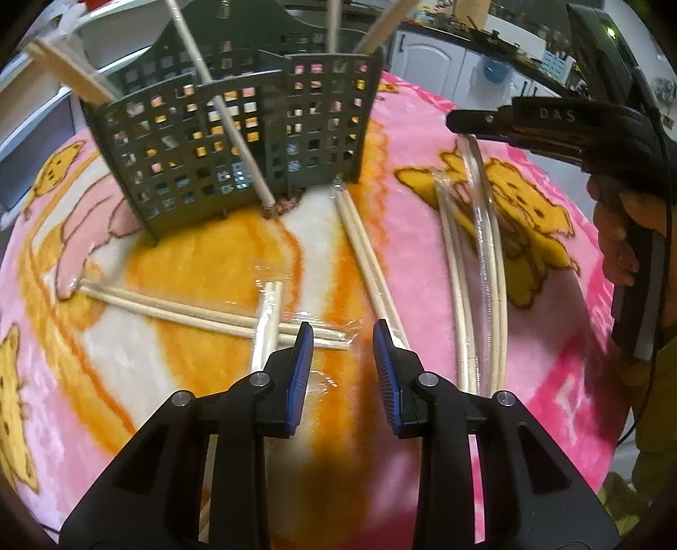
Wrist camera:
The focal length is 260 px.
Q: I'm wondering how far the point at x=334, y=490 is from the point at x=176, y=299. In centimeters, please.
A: 13.3 centimeters
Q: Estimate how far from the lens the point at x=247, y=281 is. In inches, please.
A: 5.7 inches
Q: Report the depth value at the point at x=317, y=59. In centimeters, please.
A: 11.2 centimeters
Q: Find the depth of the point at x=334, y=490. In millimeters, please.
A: 88 millimeters
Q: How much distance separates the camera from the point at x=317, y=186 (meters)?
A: 0.197 meters
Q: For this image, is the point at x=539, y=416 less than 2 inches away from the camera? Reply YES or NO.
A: NO
